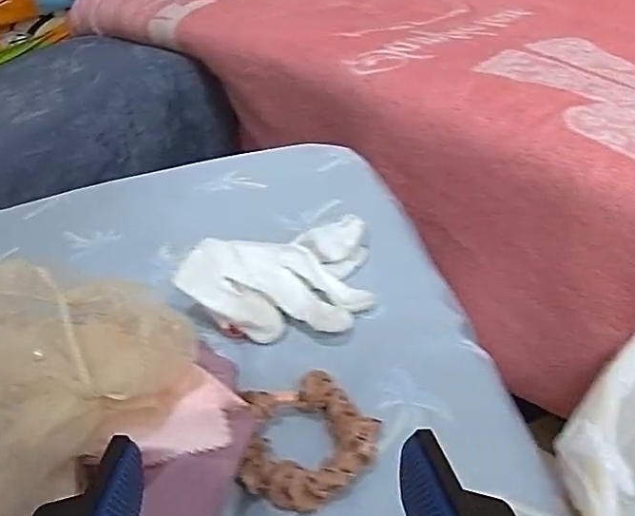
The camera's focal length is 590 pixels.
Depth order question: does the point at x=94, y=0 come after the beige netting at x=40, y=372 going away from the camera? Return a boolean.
True
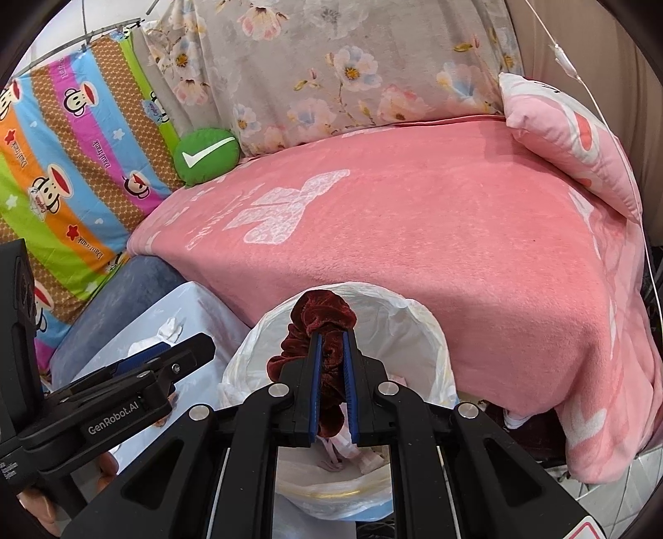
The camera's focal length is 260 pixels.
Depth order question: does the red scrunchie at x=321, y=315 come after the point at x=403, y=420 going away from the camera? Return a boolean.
True
